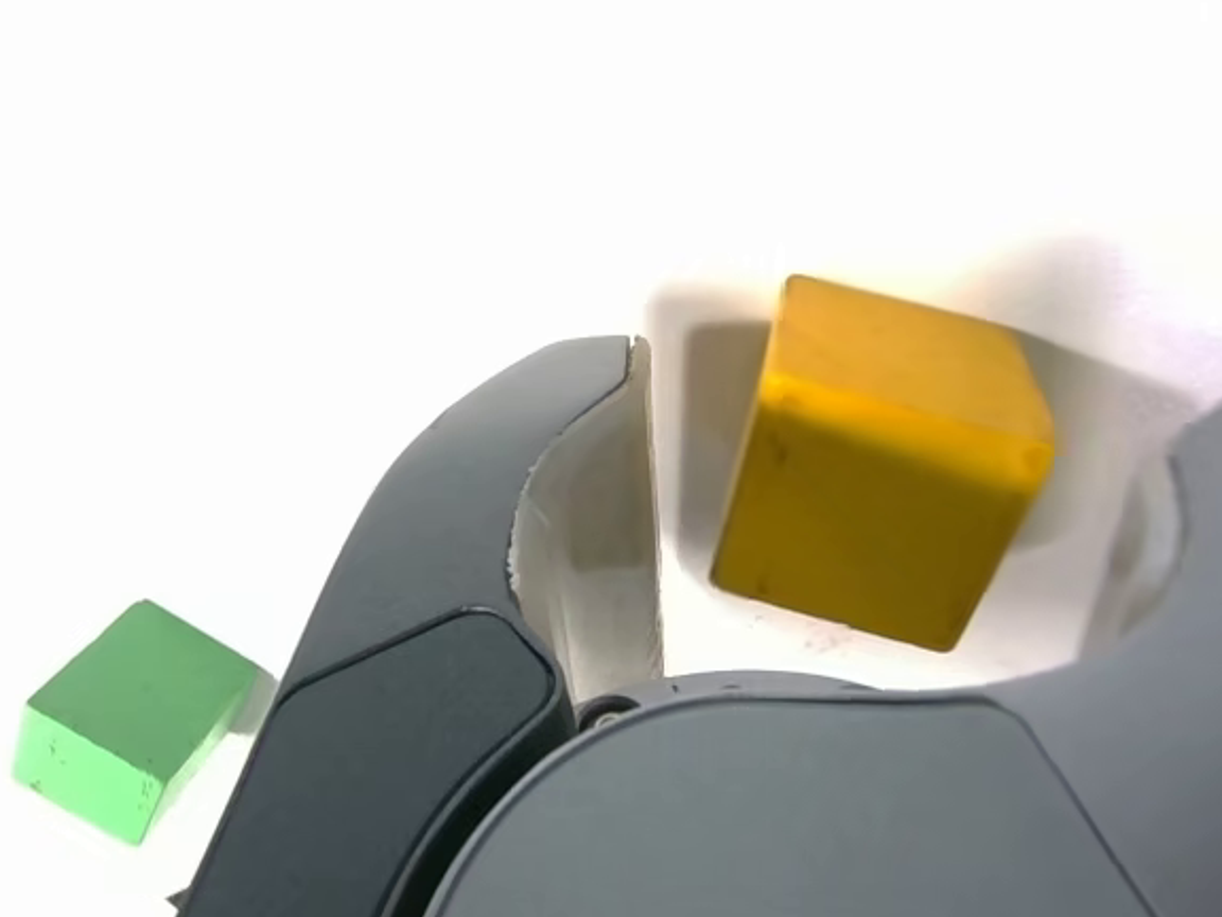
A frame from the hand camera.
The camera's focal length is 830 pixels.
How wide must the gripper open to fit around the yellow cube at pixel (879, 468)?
3.9cm.
